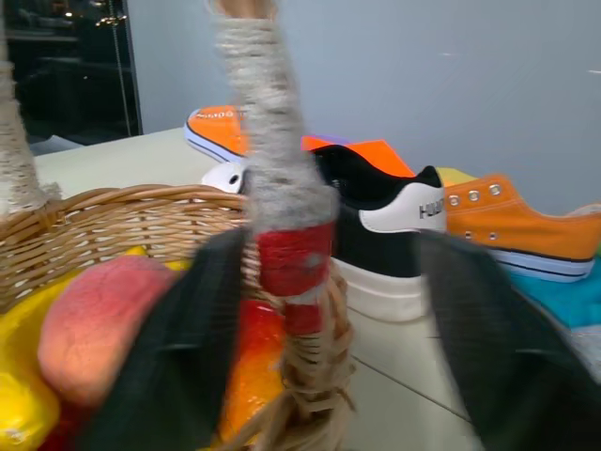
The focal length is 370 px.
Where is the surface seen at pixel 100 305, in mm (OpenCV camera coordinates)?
(-80, 33, 150)

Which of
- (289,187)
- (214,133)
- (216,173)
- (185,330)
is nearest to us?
(185,330)

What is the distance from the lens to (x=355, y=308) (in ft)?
0.940

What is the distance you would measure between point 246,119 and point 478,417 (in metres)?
0.080

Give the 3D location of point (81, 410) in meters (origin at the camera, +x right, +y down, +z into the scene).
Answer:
(-0.080, 0.069, 0.137)

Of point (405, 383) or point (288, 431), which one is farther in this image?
point (405, 383)

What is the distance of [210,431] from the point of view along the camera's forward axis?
0.073 metres

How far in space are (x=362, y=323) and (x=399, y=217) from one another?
85 millimetres

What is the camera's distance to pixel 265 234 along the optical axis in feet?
0.299

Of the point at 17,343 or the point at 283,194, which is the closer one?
the point at 283,194

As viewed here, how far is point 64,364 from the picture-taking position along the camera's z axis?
138 mm

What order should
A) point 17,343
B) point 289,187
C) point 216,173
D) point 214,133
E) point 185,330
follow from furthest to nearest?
1. point 214,133
2. point 216,173
3. point 17,343
4. point 289,187
5. point 185,330

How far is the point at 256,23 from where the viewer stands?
8.2 cm

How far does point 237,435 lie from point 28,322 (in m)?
0.125

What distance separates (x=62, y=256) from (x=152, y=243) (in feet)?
0.172

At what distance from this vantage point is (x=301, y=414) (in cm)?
11.5

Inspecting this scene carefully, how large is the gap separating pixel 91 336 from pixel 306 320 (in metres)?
0.092

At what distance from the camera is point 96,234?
0.231 m

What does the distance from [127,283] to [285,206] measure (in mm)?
106

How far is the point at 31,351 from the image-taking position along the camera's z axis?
151 millimetres

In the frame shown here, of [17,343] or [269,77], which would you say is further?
[17,343]

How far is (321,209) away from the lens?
9.1 centimetres

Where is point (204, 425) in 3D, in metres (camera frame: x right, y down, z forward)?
(-0.018, 0.039, 0.071)
